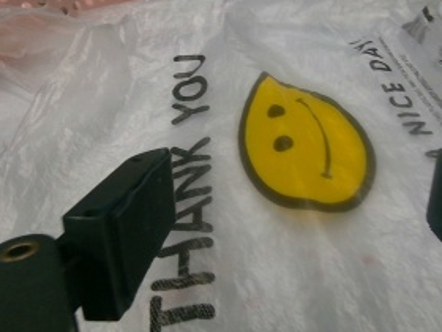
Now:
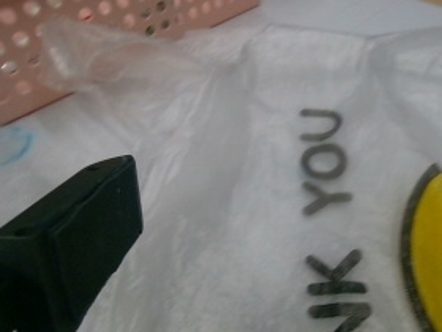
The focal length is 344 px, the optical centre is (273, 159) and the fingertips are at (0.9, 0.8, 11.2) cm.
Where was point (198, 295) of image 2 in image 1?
[82, 178]
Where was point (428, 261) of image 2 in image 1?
[253, 131]
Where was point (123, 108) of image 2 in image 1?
[28, 77]
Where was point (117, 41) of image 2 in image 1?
[8, 13]
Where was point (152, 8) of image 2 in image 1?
out of view
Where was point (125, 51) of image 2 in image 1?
[21, 26]
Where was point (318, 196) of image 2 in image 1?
[183, 111]
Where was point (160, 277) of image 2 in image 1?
[48, 167]
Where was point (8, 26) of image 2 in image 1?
out of view
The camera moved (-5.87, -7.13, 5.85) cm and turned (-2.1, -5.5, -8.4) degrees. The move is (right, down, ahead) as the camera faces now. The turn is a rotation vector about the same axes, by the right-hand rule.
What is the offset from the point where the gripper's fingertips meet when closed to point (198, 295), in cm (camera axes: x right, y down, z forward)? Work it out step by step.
Match in image 1: (82, 178)
Lens distortion: small
Corrected for the turn = (82, 178) rotated by (2.1, 5.5, 8.4) degrees = (123, 140)
Disparity in y = 140 - 295 = -155 px
Pixels from centre = 140 - 159 = -19 px
Depth = (focal length * move down - pixels from centre * move ahead) / disparity = (344 * (-7.13) - (-19) * 5.85) / (-155) = (-2452.72 - (-111.15)) / (-155) = -2341.57 / (-155) = 15.1 cm
Right of the camera = (x - centre x) * depth / focal length = (198 - 273) * 15.1 / 344 = -3.3 cm
Down from the camera = (y - centre y) * depth / focal length = (295 - 159) * 15.1 / 344 = 6.0 cm
From the fingertips = (right, down, depth) - fingertips = (-3.3, 6.0, 15.1) - (0.9, 0.8, 11.2) = (-4.2, 5.2, 3.9) cm
Would closing now pinch that exact spot? no
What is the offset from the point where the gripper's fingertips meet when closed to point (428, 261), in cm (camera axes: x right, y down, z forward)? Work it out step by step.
Match in image 1: (253, 131)
Lens distortion: small
Corrected for the turn = (253, 131) rotated by (2.1, 5.5, 8.4) degrees = (291, 118)
Disparity in y = 118 - 261 = -143 px
Pixels from centre = 118 - 159 = -41 px
Depth = (focal length * move down - pixels from centre * move ahead) / disparity = (344 * (-7.13) - (-41) * 5.85) / (-143) = (-2452.72 - (-239.85)) / (-143) = -2212.87 / (-143) = 15.5 cm
Right of the camera = (x - centre x) * depth / focal length = (428 - 273) * 15.5 / 344 = 7.0 cm
Down from the camera = (y - centre y) * depth / focal length = (261 - 159) * 15.5 / 344 = 4.6 cm
From the fingertips = (right, down, depth) - fingertips = (7.0, 4.6, 15.5) - (0.9, 0.8, 11.2) = (6.1, 3.8, 4.3) cm
Would closing now pinch that exact spot? no
